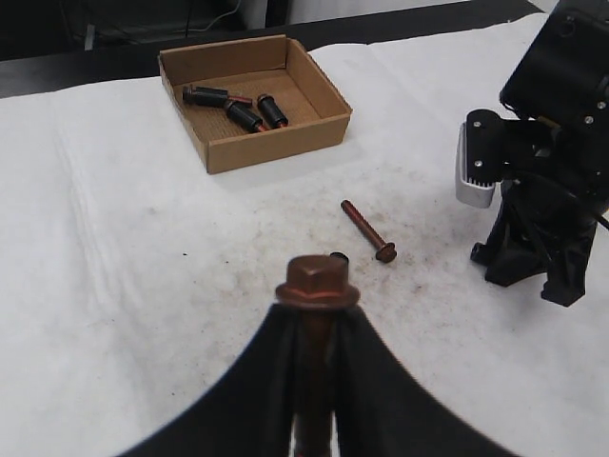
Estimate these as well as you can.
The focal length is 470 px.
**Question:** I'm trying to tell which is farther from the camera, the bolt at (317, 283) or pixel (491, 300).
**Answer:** pixel (491, 300)

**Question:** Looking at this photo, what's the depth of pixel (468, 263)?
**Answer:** 42.7 cm

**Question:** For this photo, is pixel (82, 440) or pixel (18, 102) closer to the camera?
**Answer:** pixel (82, 440)

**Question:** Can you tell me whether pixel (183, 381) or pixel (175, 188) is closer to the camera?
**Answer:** pixel (183, 381)

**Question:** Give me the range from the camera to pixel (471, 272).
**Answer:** 42.0 cm

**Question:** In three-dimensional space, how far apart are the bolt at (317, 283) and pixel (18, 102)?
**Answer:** 48.0 cm

